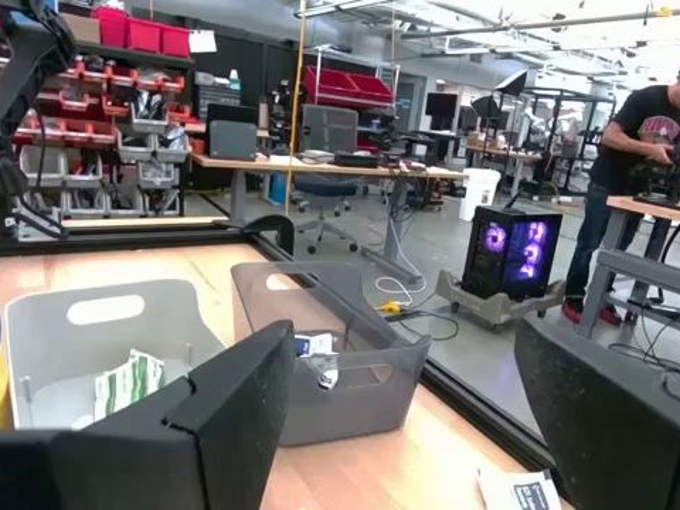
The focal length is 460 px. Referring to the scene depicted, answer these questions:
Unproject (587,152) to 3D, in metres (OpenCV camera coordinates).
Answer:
(2.381, -0.988, 4.279)

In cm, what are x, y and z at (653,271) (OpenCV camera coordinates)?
(131.0, 6.8, 183.7)

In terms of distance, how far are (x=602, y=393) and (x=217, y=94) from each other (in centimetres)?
355.2

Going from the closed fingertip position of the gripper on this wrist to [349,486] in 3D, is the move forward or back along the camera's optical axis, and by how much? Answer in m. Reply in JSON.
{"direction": "forward", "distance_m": 0.209}

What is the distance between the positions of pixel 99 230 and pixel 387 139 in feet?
9.601

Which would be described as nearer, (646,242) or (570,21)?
(646,242)

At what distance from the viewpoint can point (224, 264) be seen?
71.6 centimetres

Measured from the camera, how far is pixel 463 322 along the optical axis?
244.0cm

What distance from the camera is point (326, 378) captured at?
33.5 centimetres

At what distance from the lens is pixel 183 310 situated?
43.6cm

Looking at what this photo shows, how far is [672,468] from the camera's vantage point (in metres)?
0.058

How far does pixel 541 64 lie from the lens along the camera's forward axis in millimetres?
4659

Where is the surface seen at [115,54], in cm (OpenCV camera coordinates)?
(-99.6, -89.1, 206.3)

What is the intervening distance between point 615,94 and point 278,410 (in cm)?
542.2

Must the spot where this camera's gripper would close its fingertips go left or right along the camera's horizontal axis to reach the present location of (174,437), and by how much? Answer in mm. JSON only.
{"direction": "left", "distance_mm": 35}

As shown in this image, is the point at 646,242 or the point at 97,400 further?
the point at 646,242

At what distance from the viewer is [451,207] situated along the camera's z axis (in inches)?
186.49

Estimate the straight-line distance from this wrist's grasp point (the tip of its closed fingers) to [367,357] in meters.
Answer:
0.229

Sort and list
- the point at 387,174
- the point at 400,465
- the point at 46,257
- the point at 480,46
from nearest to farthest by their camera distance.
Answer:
1. the point at 400,465
2. the point at 46,257
3. the point at 387,174
4. the point at 480,46

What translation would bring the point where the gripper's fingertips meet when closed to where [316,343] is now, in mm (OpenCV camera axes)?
(-38, 71, 358)

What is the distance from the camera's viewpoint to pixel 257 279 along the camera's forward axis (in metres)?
0.472

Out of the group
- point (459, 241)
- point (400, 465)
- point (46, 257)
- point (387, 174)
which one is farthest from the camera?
point (459, 241)

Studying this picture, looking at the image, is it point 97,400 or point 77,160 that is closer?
point 97,400

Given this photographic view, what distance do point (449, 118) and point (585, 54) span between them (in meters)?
1.657

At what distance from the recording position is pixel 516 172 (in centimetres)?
416.8

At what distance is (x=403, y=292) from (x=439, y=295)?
0.222 metres

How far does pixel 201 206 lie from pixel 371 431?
3.224 meters
